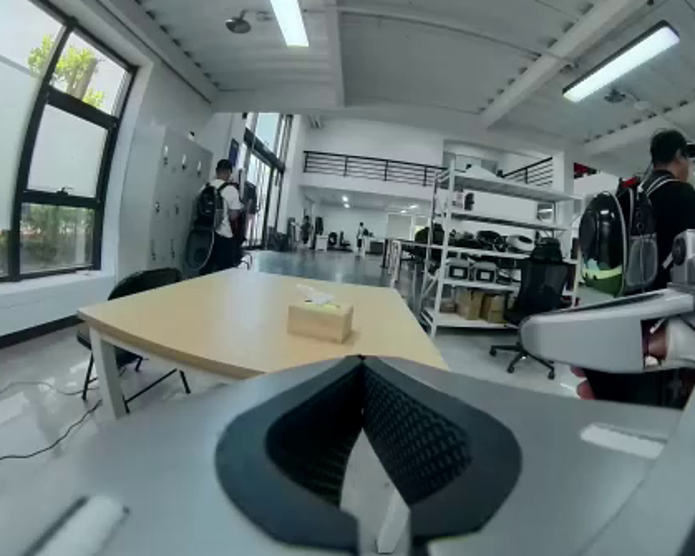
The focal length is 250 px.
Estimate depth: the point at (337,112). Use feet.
8.9
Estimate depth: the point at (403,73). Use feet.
6.7
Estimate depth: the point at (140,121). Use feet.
5.7
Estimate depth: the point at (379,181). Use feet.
15.3
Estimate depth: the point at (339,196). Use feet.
16.7
